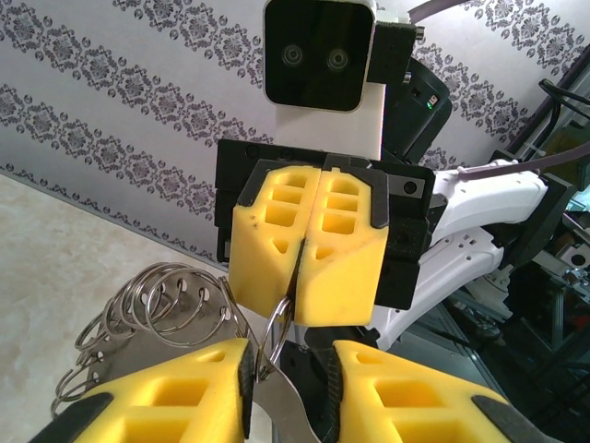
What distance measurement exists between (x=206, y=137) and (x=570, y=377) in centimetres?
362.4

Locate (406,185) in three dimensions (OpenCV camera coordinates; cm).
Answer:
(5.5, -1.8, 17.0)

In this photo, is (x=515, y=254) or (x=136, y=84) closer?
(x=515, y=254)

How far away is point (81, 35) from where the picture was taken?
57.3 centimetres

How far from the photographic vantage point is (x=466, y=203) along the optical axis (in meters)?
0.35

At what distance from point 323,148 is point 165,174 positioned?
562mm

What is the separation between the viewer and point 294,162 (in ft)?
0.52

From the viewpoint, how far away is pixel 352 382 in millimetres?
71

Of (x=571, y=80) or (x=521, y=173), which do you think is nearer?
(x=521, y=173)

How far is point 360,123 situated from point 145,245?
1.728 ft

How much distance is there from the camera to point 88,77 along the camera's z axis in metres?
0.60

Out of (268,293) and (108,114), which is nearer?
(268,293)

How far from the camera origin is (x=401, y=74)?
0.15 m

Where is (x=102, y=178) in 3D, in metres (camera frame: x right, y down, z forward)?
(-0.346, -0.086, 0.671)

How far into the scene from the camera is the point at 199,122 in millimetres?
637

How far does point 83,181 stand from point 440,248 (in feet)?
2.04

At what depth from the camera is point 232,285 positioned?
0.392 feet

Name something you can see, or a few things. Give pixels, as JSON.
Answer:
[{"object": "keyring", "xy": [147, 309]}]
